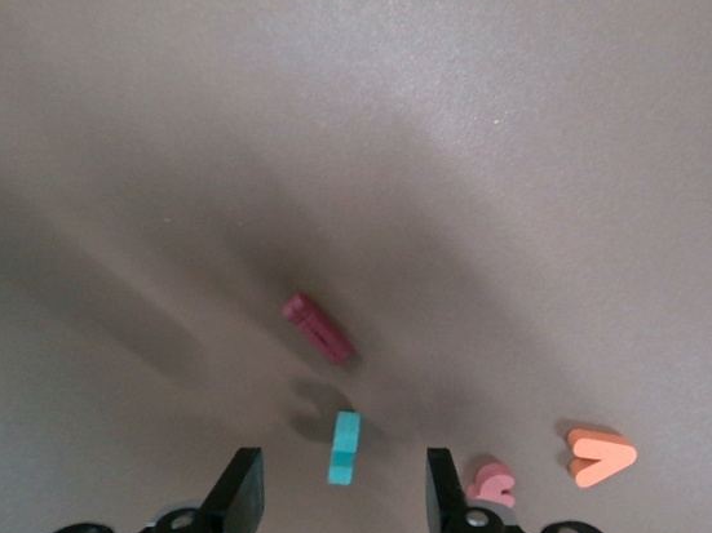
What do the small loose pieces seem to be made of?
They seem to be made of plastic or foam.
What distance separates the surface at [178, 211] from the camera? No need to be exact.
17 cm
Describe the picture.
A few small colourful pieces, some shaped like letters or numbers, lie on a plain greyish surface with dark gripper jaws at the bottom edge.
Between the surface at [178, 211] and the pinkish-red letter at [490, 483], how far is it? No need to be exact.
15 cm
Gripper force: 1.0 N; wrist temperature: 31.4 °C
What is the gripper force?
The gripper force is 1.0 N.
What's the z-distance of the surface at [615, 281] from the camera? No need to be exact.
17 cm
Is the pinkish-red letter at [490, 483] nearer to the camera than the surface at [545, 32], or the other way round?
the surface at [545, 32]
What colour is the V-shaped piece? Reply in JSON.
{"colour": "orange"}
